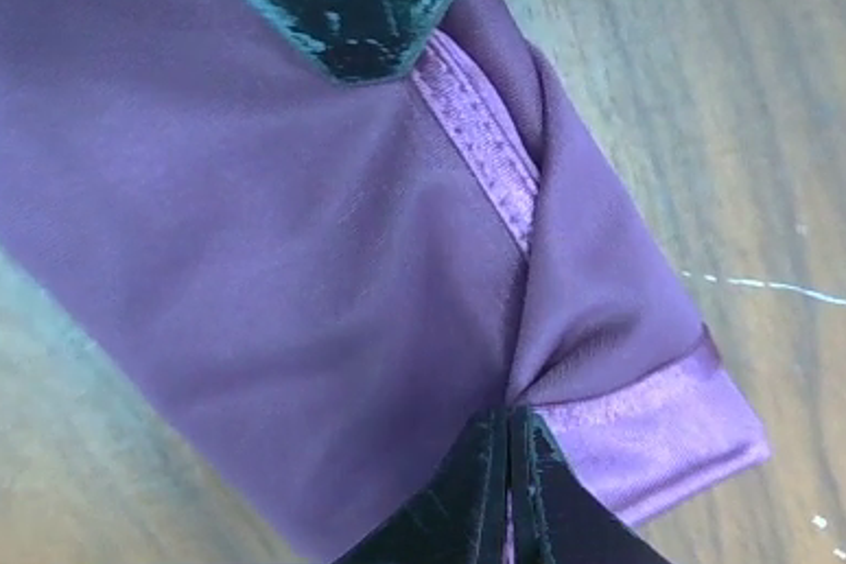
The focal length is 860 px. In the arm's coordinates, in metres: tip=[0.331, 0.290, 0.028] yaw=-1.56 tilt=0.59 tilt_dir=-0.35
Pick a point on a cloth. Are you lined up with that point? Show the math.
Cloth: pixel (329, 269)
Going straight down, the gripper lands at: (489, 390)
Gap right in the picture ≈ -0.029 m
Gap up in the picture ≈ 0.028 m
Picture right, in the arm's axes = (cos(yaw), sin(yaw)) = (cos(-1.56), sin(-1.56)) = (0.011, -1.000)
Picture up, in the arm's axes = (-sin(yaw), cos(yaw)) = (1.000, 0.011)
Move = gap right × picture right + gap up × picture up = -0.029 × (0.011, -1.000) + 0.028 × (1.000, 0.011) = (0.028, 0.029) m
Goal = tip + move = (0.331, 0.290) + (0.028, 0.029) = (0.359, 0.319) m
Distance to move = √(0.028² + 0.029²) = 0.040 m
Lined up (within 0.02 m)? 0.040 ≥ 0.02, so no
